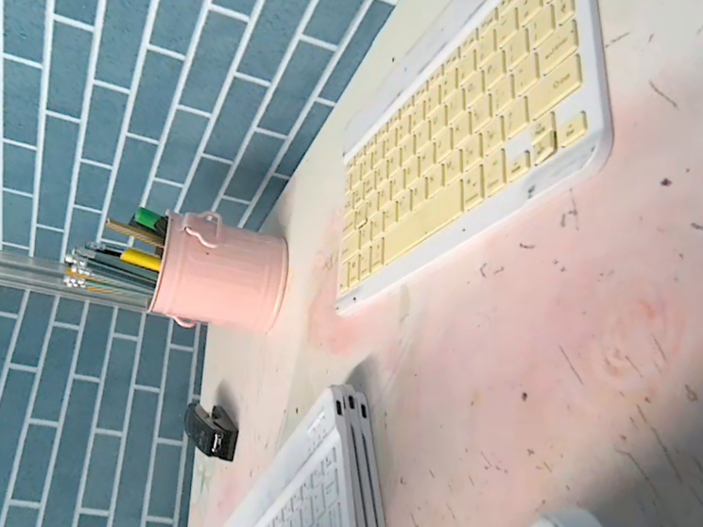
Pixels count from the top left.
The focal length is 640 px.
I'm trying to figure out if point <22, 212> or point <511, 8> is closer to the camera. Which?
Point <511, 8>
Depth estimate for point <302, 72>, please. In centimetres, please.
57.3 centimeters
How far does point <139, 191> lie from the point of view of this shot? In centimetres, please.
72.1 centimeters
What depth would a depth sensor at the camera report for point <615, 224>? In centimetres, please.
24.5 centimeters
